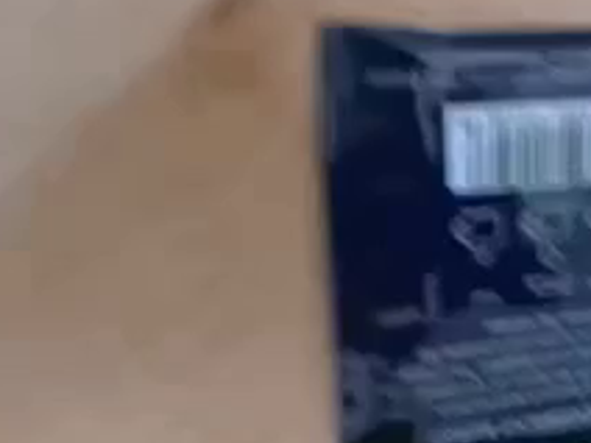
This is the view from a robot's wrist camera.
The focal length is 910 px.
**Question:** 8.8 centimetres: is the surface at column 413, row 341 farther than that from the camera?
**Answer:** Yes.

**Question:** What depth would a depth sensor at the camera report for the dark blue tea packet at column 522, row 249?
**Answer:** ~13.5 centimetres.

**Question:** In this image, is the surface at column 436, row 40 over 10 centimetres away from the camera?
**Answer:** Yes.

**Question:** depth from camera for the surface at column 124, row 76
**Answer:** ~12.9 centimetres.

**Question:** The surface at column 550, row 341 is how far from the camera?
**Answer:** ~13.8 centimetres.

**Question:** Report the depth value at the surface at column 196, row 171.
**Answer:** ~13.2 centimetres.

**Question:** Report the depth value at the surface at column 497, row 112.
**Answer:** ~13.1 centimetres.

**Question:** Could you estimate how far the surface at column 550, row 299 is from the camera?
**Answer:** ~13.7 centimetres.

